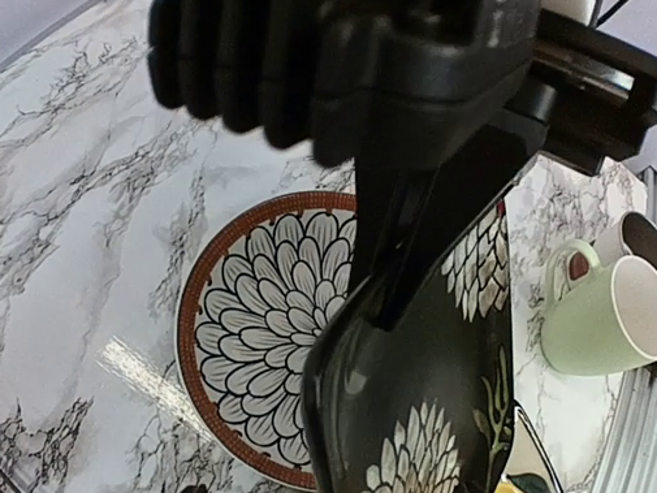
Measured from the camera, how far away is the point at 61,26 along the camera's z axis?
0.40 m

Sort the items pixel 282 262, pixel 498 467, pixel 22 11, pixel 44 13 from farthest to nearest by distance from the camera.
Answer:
pixel 44 13 → pixel 22 11 → pixel 282 262 → pixel 498 467

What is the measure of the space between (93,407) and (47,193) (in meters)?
0.18

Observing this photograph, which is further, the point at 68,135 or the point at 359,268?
the point at 68,135

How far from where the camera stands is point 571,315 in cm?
30.3

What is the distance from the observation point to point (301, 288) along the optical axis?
311 mm

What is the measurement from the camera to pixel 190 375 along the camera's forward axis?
0.24 metres

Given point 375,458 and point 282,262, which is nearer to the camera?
point 375,458

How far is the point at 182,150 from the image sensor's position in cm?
35.3

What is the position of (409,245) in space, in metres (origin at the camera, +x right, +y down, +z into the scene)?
(0.023, 0.000, 0.124)

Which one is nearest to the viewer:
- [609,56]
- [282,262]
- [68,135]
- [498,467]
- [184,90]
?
[184,90]

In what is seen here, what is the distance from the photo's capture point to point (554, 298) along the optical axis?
0.37m

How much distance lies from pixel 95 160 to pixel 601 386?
1.620 feet

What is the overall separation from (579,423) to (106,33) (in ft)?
1.99

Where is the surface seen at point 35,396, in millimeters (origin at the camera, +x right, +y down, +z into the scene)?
(-202, 99, 243)

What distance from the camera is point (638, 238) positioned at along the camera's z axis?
0.34 meters

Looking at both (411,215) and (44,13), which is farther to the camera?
(44,13)

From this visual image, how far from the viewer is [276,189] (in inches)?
13.95

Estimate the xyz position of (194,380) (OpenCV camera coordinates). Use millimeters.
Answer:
(-80, 79, 245)

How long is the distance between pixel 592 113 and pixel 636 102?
0.01 m

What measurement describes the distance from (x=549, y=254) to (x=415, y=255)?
331 millimetres

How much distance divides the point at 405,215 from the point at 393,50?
95 millimetres

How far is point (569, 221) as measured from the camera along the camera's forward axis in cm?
41.9
